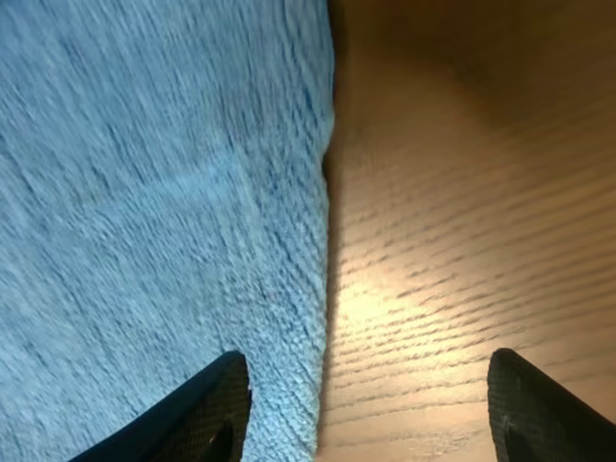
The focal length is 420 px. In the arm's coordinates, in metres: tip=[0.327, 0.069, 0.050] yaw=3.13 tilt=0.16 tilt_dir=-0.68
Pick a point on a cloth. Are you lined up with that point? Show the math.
Cloth: at (145, 104)
Where the gripper would land: (385, 269)
Gap right in the picture ≈ -0.084 m
Gap up in the picture ≈ 0.058 m
Picture right, in the arm's axes = (cos(yaw), sin(yaw)) = (cos(3.13), sin(3.13)) = (-1.000, 0.012)
Picture up, in the arm's axes = (-sin(yaw), cos(yaw)) = (-0.012, -1.000)
Move = gap right × picture right + gap up × picture up = -0.084 × (-1.000, 0.012) + 0.058 × (-0.012, -1.000) = (0.083, -0.059) m
Target = tip + move = (0.327, 0.069) + (0.083, -0.059) = (0.410, 0.010) m
Distance to move = √(0.083² + (-0.059)²) = 0.102 m
Lined up (within 0.02 m)? 0.102 ≥ 0.02, so no
